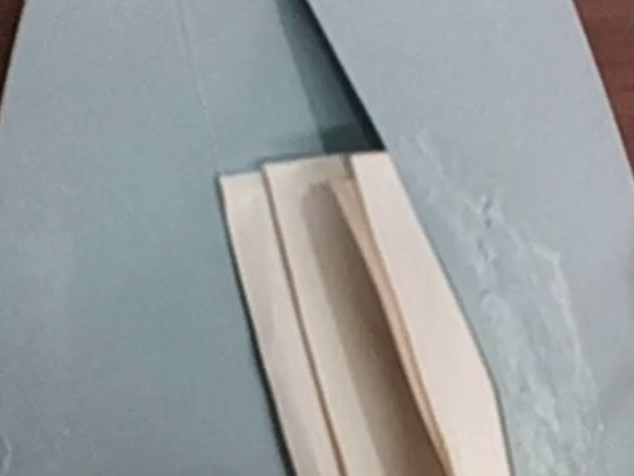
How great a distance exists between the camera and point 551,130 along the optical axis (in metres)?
0.15

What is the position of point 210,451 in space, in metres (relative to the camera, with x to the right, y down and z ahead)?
(-0.018, 0.034, 0.105)

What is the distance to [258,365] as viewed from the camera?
112 millimetres

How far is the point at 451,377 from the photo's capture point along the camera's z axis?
11.6cm

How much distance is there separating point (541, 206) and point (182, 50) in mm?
85

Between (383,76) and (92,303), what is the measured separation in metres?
0.07

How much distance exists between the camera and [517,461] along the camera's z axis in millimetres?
129

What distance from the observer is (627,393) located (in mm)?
150

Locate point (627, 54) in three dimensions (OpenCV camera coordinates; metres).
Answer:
(0.088, -0.057, 0.179)

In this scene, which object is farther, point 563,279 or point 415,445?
point 563,279

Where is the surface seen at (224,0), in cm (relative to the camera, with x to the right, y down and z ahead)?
(-1.9, -4.5, 12.3)

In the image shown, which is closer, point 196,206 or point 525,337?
point 196,206

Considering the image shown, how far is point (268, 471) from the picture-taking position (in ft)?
0.35

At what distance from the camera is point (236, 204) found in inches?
4.53

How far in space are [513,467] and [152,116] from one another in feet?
0.32

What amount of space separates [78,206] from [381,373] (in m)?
0.06

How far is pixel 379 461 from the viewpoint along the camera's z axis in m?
0.11

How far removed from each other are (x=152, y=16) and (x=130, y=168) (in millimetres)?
29

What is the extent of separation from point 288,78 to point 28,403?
73 millimetres

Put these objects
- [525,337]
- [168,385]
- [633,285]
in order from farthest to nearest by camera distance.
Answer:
[633,285] → [525,337] → [168,385]

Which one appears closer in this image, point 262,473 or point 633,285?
point 262,473

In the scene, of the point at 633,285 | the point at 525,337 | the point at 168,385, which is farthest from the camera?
the point at 633,285

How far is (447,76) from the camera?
0.14 meters
